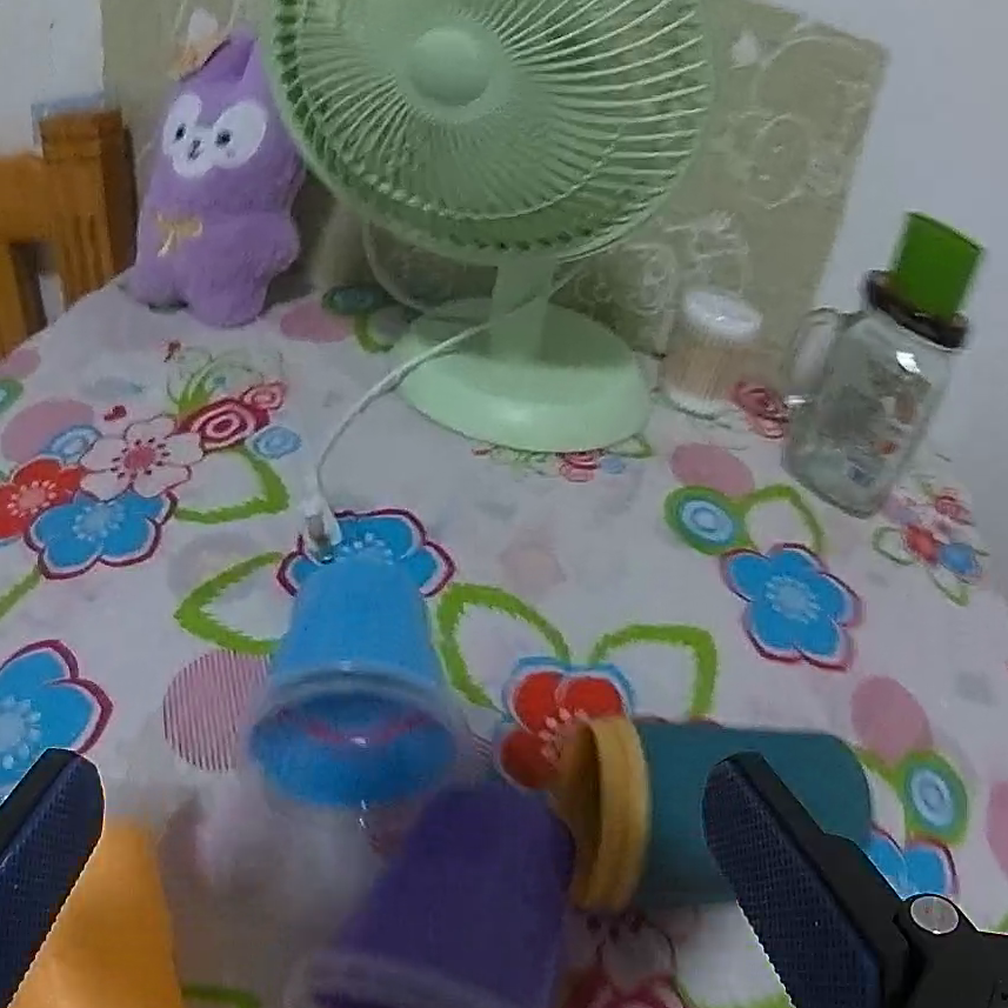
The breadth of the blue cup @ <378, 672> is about 6.1 cm.
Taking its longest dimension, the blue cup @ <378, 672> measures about 9.1 cm.
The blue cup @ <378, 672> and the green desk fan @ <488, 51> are 24.0 cm apart.
